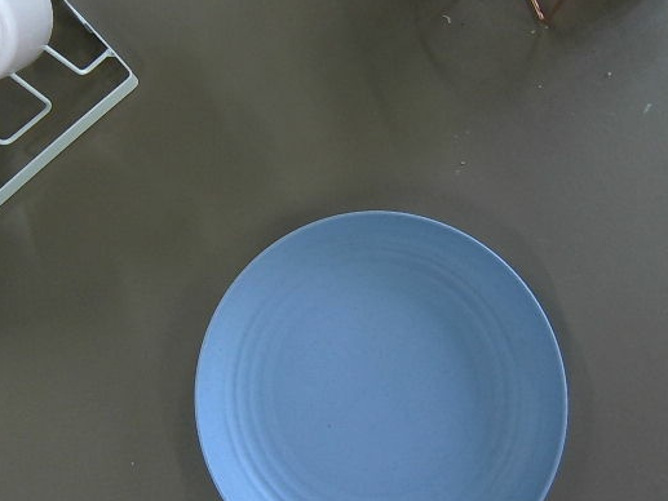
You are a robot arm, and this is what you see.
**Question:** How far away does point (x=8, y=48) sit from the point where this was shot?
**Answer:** 27.8 cm

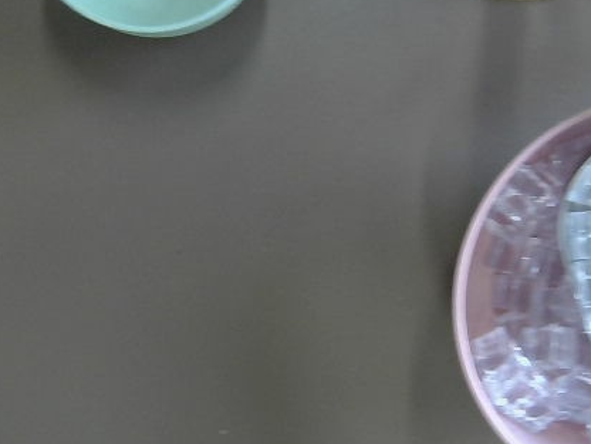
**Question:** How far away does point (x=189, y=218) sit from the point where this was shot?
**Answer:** 41.0 cm

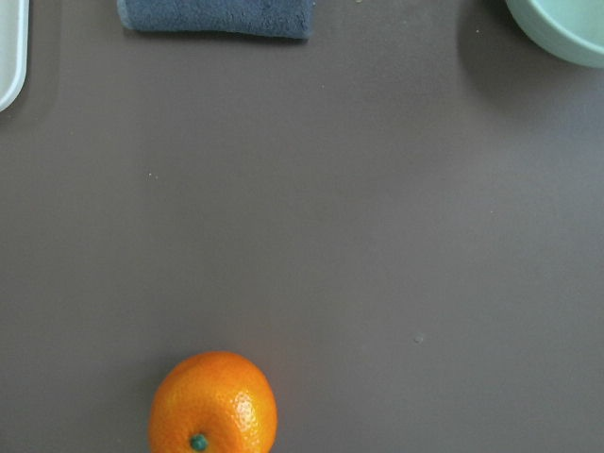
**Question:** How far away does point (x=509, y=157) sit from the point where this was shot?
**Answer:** 27.5 cm

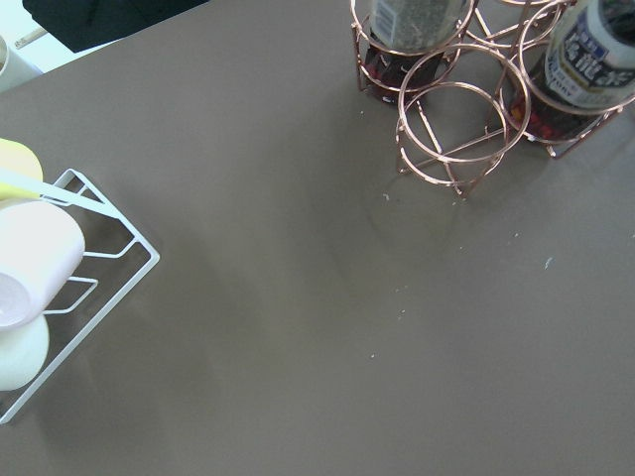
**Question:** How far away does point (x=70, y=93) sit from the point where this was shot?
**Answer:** 48.7 cm

